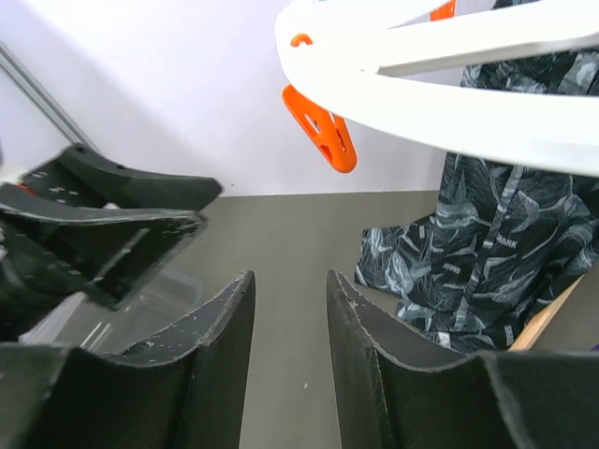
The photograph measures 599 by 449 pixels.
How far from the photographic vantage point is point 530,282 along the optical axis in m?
0.437

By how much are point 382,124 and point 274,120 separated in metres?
0.613

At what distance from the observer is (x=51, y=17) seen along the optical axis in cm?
64.2

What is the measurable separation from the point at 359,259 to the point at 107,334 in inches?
20.65

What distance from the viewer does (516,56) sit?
0.127 meters

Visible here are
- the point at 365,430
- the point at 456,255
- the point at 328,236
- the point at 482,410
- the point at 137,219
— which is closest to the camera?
the point at 482,410

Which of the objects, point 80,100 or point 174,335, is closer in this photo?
point 174,335

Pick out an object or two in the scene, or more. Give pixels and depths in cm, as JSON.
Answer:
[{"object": "orange clip", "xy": [323, 131], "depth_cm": 19.6}]

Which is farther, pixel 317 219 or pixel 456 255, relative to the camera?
pixel 317 219

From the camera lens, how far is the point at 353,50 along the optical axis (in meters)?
0.135

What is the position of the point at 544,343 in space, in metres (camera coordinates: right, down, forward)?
(0.321, 0.152, 0.474)

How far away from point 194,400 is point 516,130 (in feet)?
0.275

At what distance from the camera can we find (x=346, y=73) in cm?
11.6

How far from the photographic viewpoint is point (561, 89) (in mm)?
302

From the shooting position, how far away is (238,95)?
665mm

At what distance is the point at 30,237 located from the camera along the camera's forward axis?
0.688 feet

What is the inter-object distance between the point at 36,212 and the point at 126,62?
58.1 cm

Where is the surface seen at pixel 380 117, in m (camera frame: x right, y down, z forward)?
(0.023, -0.031, 0.102)
